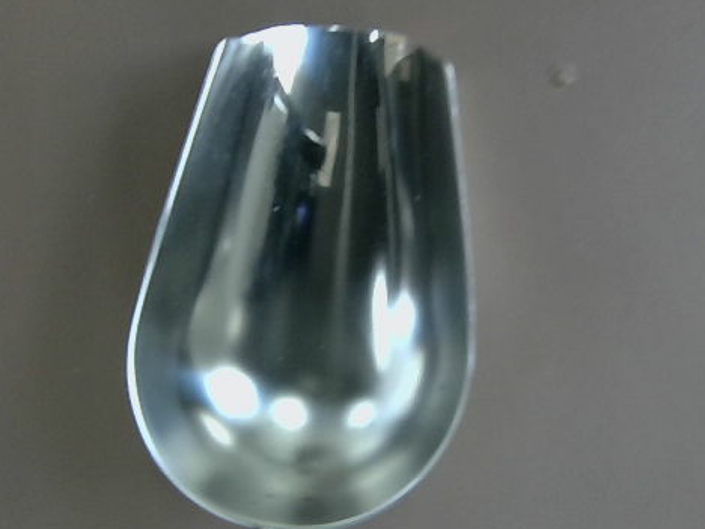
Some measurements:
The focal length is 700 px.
Q1. How far away from the viewer does the point at (267, 220) sit?
A1. 211 millimeters

Q2. Camera distance of the point at (402, 51)?
A2. 213 millimeters

Q3. Guess how far the point at (282, 5) is from the lens.
A3. 219 millimeters

